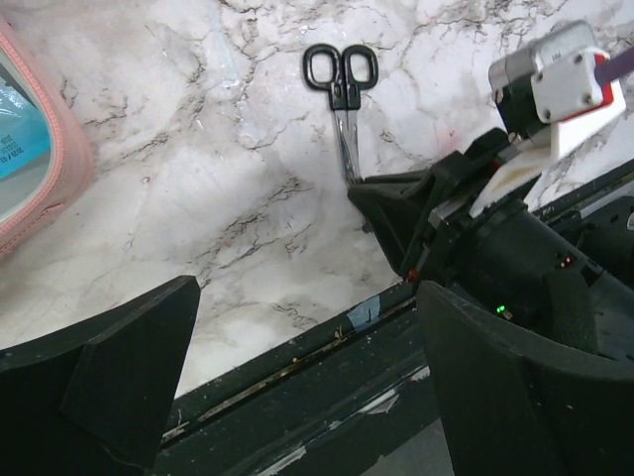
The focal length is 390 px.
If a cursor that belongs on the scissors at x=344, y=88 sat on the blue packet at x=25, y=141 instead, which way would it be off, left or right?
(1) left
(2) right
1
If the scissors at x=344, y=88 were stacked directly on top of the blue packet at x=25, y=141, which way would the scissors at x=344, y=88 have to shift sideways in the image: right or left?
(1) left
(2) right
1
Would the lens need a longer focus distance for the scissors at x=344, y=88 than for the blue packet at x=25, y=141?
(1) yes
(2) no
1
